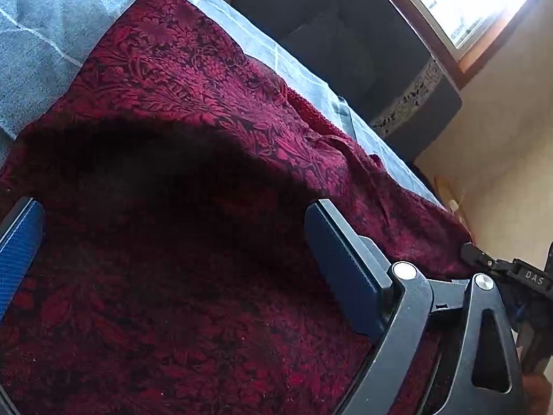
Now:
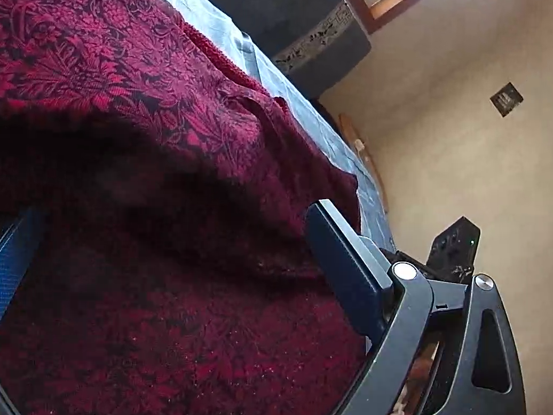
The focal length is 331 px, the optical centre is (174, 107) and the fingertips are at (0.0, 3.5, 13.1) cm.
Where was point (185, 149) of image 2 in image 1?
[276, 161]
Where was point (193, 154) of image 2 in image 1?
[283, 166]
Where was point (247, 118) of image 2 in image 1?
[333, 152]
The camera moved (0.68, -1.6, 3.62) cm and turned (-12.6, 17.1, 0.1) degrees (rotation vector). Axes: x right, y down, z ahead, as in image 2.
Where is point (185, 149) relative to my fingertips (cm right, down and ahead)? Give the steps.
In image 1: (276, 161)
Lens distortion: too large to triangulate
Estimated depth ~ 13.4 cm
Right of the camera = (x - centre x) * depth / focal length = (185 - 174) * 13.4 / 331 = 0.4 cm
Down from the camera = (y - centre y) * depth / focal length = (149 - 107) * 13.4 / 331 = 1.7 cm
From the fingertips = (right, down, depth) - fingertips = (0.4, 1.7, 13.4) - (0.0, 3.5, 13.1) = (0.4, -1.8, 0.3) cm
Between the fingers? maybe
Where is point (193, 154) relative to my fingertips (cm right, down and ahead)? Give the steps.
In image 1: (283, 166)
Lens distortion: too large to triangulate
Estimated depth ~ 13.6 cm
Right of the camera = (x - centre x) * depth / focal length = (193 - 174) * 13.6 / 331 = 0.8 cm
Down from the camera = (y - centre y) * depth / focal length = (154 - 107) * 13.6 / 331 = 1.9 cm
From the fingertips = (right, down, depth) - fingertips = (0.8, 1.9, 13.6) - (0.0, 3.5, 13.1) = (0.8, -1.6, 0.5) cm
Between the fingers? maybe
